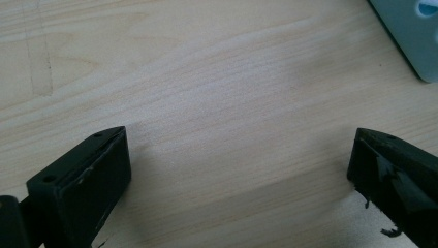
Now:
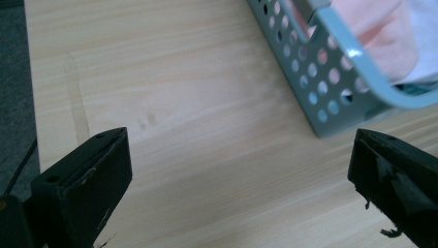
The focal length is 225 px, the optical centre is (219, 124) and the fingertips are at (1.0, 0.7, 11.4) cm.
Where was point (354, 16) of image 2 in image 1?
out of view
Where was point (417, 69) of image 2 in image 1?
out of view
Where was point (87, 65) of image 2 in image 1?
out of view
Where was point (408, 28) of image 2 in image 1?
out of view
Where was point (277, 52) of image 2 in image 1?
out of view
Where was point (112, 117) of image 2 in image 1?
[85, 50]
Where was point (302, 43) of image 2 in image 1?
out of view
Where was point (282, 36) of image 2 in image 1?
out of view
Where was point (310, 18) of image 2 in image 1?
out of view
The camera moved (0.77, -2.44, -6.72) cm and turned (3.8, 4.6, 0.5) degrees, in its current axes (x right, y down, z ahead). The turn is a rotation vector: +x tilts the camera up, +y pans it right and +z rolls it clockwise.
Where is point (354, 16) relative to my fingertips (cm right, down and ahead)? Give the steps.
Match in image 1: out of view, so can't triangulate
Estimated depth ~ 19.2 cm
Right of the camera ~ 11.7 cm
Down from the camera ~ -9.3 cm
From the fingertips = (right, down, depth) - fingertips = (11.7, -9.3, 19.2) - (1.0, 0.7, 11.4) = (10.7, -10.0, 7.8) cm
If I closed now, would that point be between the fingertips? no
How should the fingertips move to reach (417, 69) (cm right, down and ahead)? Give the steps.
Match in image 1: out of view, so can't triangulate
Estimated depth ~ 18.7 cm
Right of the camera ~ 16.7 cm
Down from the camera ~ -4.6 cm
From the fingertips = (right, down, depth) - fingertips = (16.7, -4.6, 18.7) - (1.0, 0.7, 11.4) = (15.7, -5.3, 7.3) cm
If I closed now, would that point be between the fingertips? no
